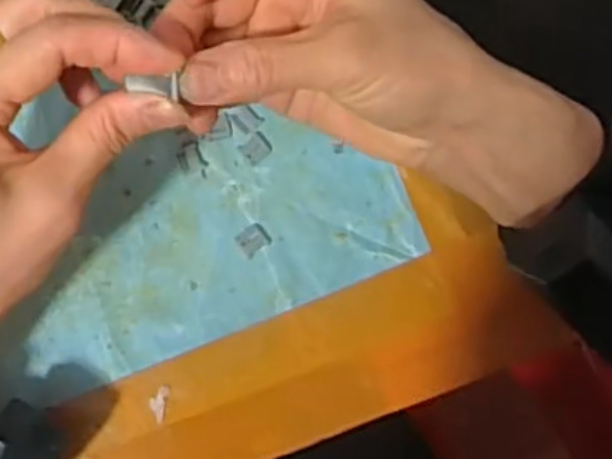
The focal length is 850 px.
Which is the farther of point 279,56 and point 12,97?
point 279,56

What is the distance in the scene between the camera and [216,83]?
0.29 m

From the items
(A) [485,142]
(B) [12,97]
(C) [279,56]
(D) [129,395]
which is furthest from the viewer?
(D) [129,395]

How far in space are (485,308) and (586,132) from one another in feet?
0.33

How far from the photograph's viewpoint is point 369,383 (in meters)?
0.38

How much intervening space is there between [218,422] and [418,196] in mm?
137

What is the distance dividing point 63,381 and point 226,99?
0.497ft

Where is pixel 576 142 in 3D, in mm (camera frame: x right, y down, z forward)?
(103, -34, 335)

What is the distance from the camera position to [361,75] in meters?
0.30

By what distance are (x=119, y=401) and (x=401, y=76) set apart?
18.2 centimetres

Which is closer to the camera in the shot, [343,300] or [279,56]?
[279,56]

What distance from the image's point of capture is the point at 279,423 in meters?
0.37

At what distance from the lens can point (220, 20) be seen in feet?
1.05

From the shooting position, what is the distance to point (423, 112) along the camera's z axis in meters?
0.31

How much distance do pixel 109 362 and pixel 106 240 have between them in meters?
0.05

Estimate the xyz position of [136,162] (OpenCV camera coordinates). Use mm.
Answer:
(-78, -31, 385)

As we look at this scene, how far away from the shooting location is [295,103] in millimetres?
343

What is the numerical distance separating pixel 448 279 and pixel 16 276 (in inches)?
7.87

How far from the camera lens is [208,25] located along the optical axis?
0.31 metres

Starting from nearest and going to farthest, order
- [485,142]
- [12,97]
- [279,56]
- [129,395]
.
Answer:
[12,97], [279,56], [485,142], [129,395]

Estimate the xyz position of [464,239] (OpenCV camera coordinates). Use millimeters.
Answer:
(71, 4, 399)

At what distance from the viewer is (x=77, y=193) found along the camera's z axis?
279 mm
